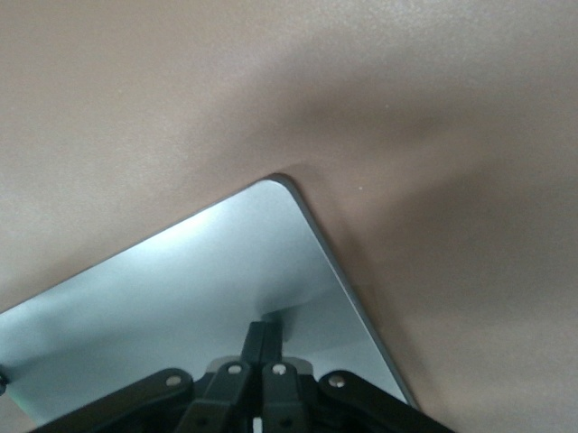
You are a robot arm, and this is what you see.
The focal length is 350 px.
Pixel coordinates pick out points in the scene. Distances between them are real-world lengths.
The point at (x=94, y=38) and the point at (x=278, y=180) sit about 93 mm from each other.
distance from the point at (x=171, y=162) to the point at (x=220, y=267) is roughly 50 mm
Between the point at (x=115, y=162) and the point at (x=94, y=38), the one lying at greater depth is the point at (x=115, y=162).
